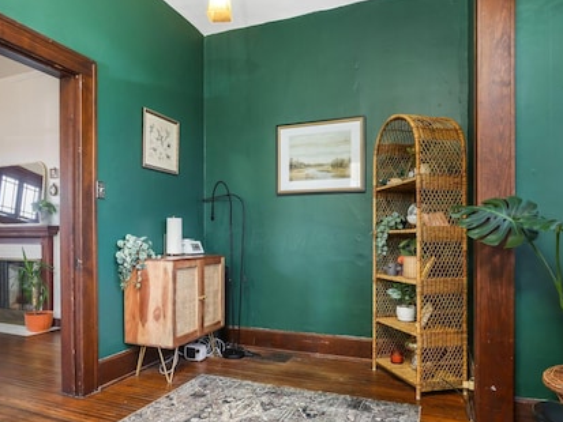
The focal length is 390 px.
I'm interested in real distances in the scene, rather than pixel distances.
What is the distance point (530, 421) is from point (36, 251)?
194 inches

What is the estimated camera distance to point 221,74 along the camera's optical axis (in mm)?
3891

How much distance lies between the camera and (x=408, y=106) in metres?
3.29

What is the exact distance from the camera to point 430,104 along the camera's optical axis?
3.24m

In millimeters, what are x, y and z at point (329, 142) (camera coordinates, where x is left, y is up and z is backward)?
(-409, 591, -3490)

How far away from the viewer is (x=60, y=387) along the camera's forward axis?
248 centimetres

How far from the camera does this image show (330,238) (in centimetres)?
343

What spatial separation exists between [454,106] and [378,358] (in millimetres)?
2069

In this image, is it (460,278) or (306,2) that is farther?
(306,2)

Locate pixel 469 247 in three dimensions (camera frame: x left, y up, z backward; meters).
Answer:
(-1.32, -0.26, -2.81)

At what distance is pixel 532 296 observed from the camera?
79.0 inches

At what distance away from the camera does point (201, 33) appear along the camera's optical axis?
3.89m

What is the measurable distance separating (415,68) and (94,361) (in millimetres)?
3252

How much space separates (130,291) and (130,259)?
25 cm

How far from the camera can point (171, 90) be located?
342 cm

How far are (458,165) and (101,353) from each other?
278cm

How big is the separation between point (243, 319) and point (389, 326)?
4.60 ft

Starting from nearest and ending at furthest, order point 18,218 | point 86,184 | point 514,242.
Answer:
point 514,242 < point 86,184 < point 18,218

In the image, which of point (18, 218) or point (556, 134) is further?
point (18, 218)

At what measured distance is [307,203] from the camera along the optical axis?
3527 mm

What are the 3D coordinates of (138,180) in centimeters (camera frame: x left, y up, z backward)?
(112, 23, -299)

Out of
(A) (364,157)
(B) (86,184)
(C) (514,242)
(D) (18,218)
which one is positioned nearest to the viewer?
(C) (514,242)

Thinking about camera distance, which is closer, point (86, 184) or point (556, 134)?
point (556, 134)
